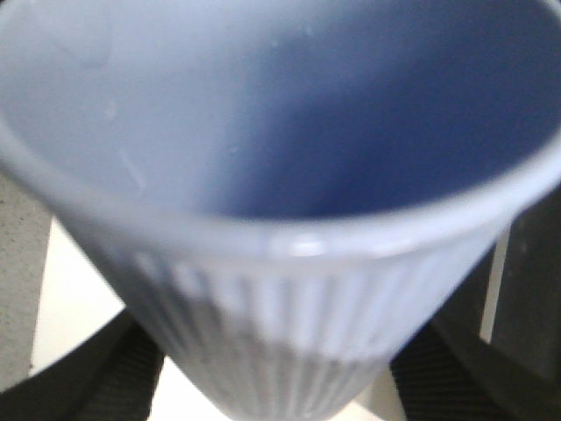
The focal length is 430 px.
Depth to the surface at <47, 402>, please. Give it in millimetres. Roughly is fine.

68 mm.

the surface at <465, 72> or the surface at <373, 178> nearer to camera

The surface at <465, 72>.

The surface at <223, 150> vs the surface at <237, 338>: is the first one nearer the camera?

No.

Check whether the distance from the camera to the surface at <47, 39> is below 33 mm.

No.

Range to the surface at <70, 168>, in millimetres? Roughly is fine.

81 mm.

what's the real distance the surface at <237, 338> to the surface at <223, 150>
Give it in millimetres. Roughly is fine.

64 mm.

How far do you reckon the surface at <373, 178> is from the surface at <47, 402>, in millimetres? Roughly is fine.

87 mm.

